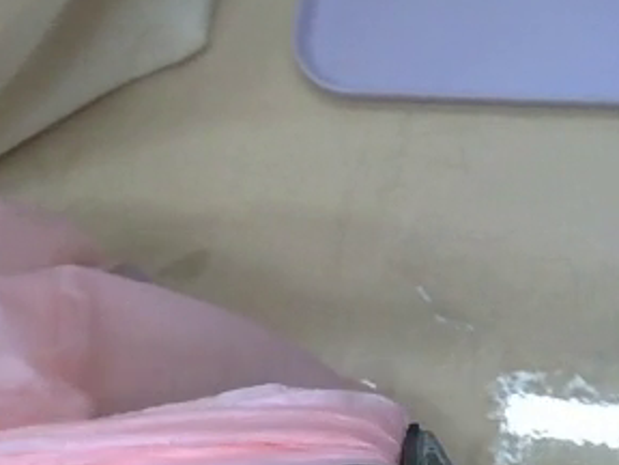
the spot at (355, 89) range from camera (cm)	40.0
the spot at (11, 78) camera range (cm)	39.7
distance from camera to the spot at (317, 242) (cm)	39.1
distance from the spot at (355, 89) to the spot at (11, 78) (cm)	15.1
spatial distance the spot at (317, 242) to the spot at (44, 405) (cm)	18.5
farther one between the spot at (44, 405) and the spot at (149, 3)	spot at (149, 3)
the spot at (418, 22) z-depth (cm)	40.6
the spot at (226, 65) distance from lens (cm)	43.9
